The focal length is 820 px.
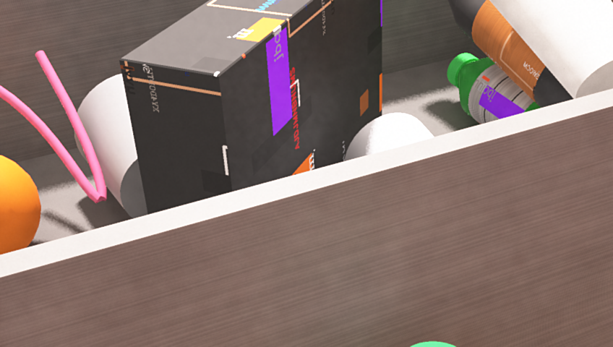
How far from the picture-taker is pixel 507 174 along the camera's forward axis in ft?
1.137

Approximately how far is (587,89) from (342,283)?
23.8 centimetres

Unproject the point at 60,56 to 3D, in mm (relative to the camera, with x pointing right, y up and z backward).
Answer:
(-193, 92, -642)

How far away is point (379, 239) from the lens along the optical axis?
335 millimetres

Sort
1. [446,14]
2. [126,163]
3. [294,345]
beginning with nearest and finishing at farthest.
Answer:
[294,345]
[126,163]
[446,14]

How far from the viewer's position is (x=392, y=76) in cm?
77.1

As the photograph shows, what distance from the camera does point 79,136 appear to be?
564 mm

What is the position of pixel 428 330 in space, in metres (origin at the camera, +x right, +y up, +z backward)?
(0.056, -0.072, -0.375)

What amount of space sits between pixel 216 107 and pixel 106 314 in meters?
0.144

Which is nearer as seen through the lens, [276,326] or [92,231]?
[92,231]

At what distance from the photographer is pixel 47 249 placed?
0.285 metres

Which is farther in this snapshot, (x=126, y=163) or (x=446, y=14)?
(x=446, y=14)

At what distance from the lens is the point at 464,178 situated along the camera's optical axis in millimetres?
337

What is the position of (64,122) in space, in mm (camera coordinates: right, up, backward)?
(-198, 42, -670)

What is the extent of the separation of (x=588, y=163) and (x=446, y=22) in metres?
0.435

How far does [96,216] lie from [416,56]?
348 mm

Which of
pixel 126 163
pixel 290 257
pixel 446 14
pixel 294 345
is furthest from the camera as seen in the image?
pixel 446 14

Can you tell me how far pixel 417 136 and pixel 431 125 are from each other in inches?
5.81

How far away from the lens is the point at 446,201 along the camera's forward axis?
0.340 meters

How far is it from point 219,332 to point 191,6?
0.400 meters

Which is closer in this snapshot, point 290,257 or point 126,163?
point 290,257

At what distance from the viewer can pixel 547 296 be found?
398 mm

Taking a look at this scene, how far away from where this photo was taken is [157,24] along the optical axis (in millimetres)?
662
